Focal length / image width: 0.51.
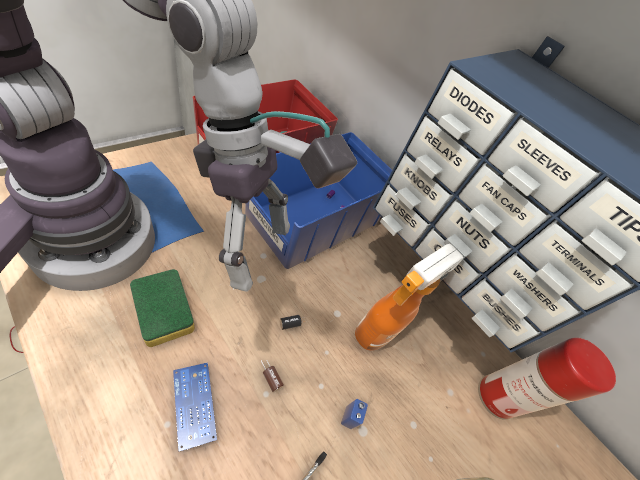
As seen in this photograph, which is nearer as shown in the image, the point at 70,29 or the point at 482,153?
the point at 482,153

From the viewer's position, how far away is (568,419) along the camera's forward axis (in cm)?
53.9

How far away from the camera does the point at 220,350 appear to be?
47.9 cm

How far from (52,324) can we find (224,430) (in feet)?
0.884

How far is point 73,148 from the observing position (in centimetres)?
37.5

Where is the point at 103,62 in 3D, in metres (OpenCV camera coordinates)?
(-0.743, -0.609, 1.156)

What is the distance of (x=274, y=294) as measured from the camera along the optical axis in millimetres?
550

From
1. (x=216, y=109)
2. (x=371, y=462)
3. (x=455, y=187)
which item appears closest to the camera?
(x=216, y=109)

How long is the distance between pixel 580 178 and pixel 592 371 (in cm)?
24.4

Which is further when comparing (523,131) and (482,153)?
(482,153)

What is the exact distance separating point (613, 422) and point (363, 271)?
437mm

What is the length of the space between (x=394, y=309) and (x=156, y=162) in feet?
1.737

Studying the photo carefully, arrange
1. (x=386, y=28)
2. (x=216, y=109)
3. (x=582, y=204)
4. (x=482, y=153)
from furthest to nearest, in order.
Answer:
(x=386, y=28), (x=482, y=153), (x=582, y=204), (x=216, y=109)

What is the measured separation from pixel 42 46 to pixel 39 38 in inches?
0.91

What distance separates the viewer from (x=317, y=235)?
0.545 meters

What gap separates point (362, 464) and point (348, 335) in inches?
6.76

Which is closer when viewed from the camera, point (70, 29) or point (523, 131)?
point (523, 131)

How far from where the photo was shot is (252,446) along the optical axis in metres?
0.420

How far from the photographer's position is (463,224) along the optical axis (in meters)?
0.403

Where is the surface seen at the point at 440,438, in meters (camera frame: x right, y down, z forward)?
(0.171, 0.281, 0.477)

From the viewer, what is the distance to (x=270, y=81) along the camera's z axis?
863 millimetres

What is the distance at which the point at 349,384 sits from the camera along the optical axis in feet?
1.615

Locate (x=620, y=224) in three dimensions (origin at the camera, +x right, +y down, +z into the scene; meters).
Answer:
(0.254, -0.013, 0.284)
